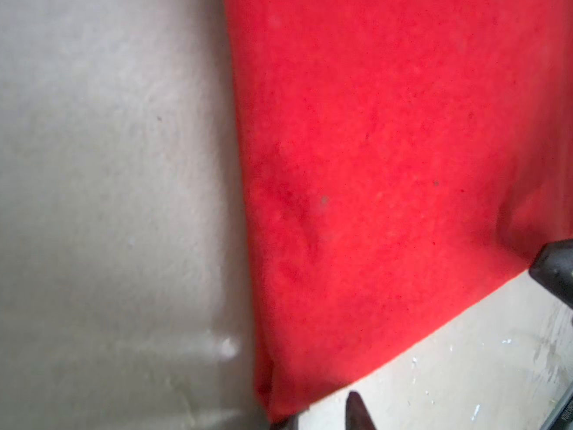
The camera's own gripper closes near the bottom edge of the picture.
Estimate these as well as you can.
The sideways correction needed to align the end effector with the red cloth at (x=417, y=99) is 3.0cm right.
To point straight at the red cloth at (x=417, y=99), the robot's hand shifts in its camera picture up.
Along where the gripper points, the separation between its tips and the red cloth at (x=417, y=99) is 3.5cm.
